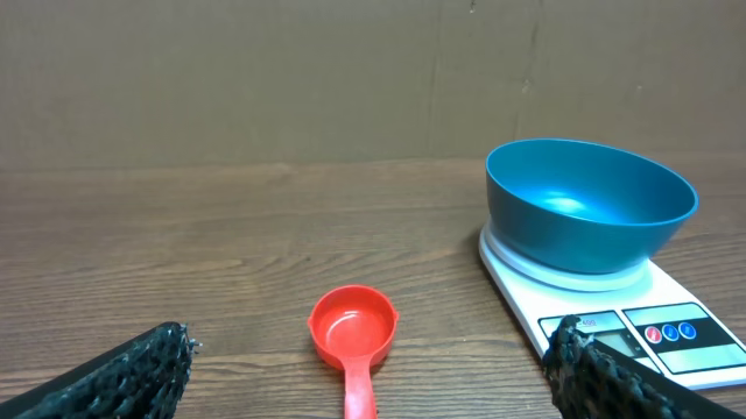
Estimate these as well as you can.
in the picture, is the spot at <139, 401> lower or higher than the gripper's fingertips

lower

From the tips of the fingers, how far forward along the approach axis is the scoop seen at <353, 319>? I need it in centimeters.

about 16.5 cm

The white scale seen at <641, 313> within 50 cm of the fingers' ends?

yep

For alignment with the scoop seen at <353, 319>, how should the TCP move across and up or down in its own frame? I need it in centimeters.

left 1.6 cm, down 14.2 cm

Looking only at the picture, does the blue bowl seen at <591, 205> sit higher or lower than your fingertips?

higher

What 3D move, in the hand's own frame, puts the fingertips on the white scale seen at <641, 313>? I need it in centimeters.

right 21.4 cm, down 13.4 cm, forward 16.3 cm

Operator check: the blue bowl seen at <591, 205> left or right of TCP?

right

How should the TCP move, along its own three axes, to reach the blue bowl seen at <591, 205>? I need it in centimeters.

right 23.0 cm, down 9.9 cm, forward 29.1 cm

